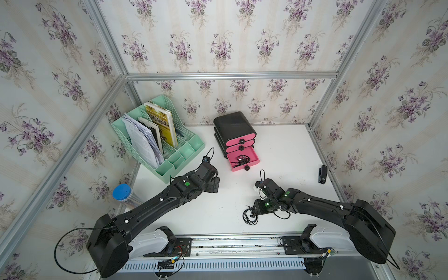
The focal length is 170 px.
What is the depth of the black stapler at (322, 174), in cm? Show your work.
True size ≈ 10.5 cm
Edge pixels: (322, 183), (323, 165)
Apparent size = √((323 - 322)² + (183 - 165)²) = 18 px
Depth = focal length × true size / apparent size = 170 × 10.5 / 18 = 99.2 cm
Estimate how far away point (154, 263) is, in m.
0.718
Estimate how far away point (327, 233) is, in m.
0.574
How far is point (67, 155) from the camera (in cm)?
59.2
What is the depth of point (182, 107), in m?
1.161
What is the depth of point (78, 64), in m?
0.671
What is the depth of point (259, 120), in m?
1.250
